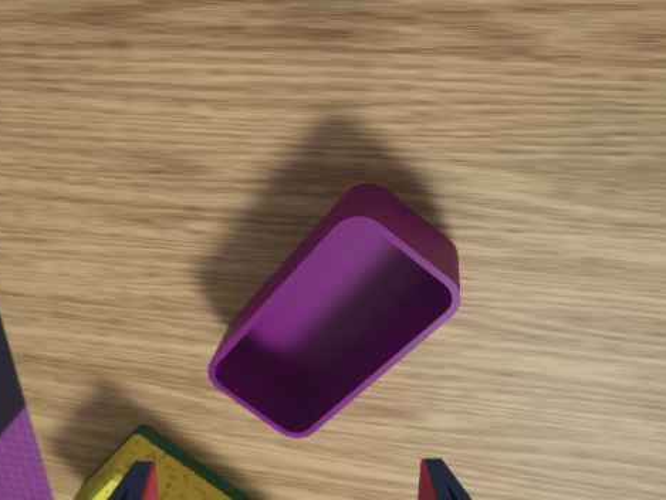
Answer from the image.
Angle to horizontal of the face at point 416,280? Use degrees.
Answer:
0
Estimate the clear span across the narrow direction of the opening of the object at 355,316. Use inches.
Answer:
1.7
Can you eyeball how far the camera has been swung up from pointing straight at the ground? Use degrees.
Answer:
30
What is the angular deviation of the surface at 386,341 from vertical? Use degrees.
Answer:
0
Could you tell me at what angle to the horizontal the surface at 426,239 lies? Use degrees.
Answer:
90
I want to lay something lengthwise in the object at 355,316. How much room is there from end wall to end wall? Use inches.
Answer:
3.6
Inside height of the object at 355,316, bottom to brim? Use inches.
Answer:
1.0
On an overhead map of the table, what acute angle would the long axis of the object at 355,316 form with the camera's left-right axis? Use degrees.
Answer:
52
